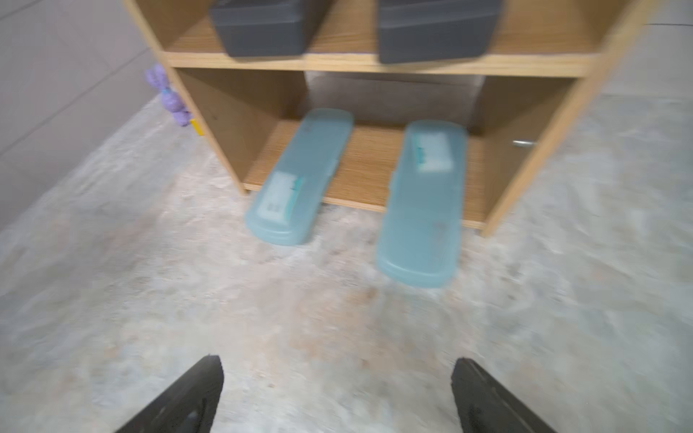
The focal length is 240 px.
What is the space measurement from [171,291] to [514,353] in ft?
1.213

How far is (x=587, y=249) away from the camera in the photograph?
25.5cm

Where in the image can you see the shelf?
(374, 63)

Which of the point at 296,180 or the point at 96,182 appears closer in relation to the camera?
the point at 296,180

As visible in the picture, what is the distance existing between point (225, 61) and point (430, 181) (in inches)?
8.97

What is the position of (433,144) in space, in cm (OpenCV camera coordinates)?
(12.1, -9.6, 30.7)

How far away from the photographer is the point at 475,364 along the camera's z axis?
8.6 centimetres

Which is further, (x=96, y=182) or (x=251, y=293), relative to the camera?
(x=96, y=182)

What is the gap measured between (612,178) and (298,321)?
403mm

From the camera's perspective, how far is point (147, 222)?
36.2 cm

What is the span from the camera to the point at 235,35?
0.172 meters

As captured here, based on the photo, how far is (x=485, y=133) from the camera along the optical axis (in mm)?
318

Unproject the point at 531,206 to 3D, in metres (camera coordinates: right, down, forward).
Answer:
(0.231, -0.022, 0.288)

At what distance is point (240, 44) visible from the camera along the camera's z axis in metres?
0.176

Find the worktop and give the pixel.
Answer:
[262,318]

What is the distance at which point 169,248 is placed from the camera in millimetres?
330

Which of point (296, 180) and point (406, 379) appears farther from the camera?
point (296, 180)

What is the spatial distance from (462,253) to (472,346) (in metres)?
0.090

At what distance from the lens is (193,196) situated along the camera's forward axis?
37.7 cm
